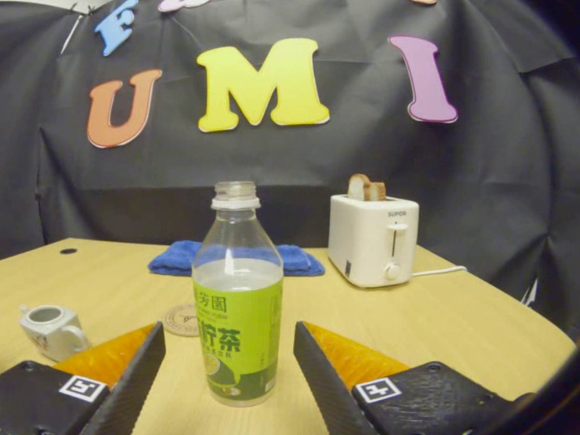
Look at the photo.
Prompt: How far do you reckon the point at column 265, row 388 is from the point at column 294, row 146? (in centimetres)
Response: About 60.3 centimetres.

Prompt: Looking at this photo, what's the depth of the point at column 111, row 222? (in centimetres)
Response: Around 76.1 centimetres.

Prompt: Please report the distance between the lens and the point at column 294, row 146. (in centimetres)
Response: The depth is 65.2 centimetres.

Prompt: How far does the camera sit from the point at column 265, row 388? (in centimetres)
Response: That's 17.3 centimetres.

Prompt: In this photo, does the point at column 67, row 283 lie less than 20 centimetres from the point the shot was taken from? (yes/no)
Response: No.

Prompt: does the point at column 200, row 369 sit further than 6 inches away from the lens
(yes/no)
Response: Yes.

